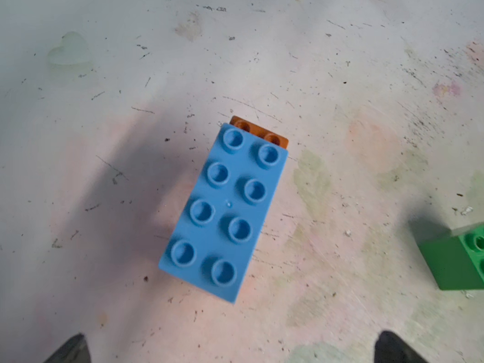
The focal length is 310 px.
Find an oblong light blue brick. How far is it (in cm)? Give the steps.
Location: (225, 211)
Edge pixels: (192, 190), (263, 222)
Size in pixels = √((263 - 192)² + (222 - 190)²) = 78 px
True size ≈ 3.1 cm
Distance from the camera = focal length × true size / size in pixels = 310 × 3.1 / 78 = 12.3 cm
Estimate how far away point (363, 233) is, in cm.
22.2
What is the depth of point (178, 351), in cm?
18.7
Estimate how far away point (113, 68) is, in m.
0.246
